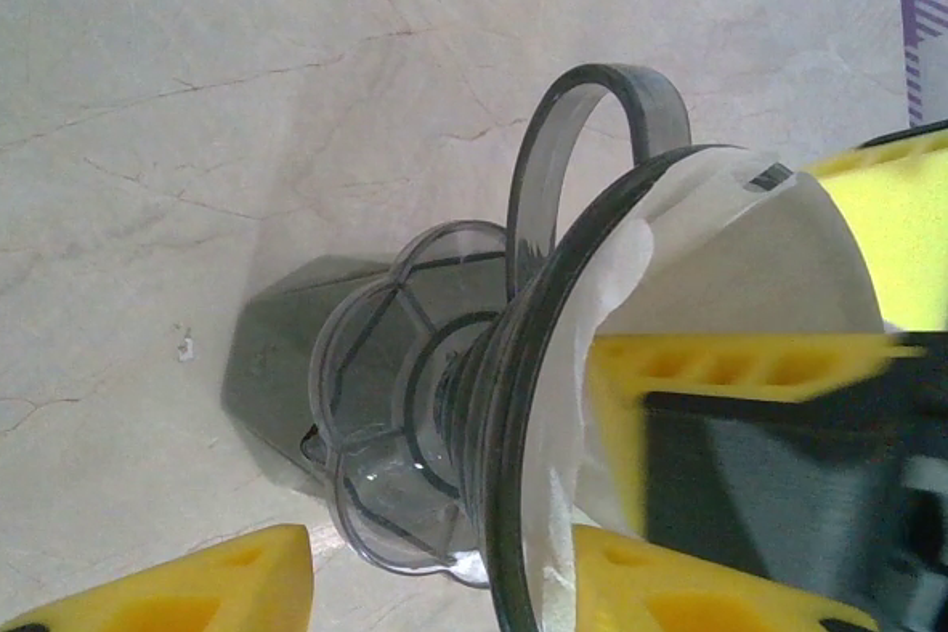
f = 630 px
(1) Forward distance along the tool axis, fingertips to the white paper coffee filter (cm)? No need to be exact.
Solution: 4
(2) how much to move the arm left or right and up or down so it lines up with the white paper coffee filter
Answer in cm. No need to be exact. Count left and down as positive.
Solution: (-5, -3)
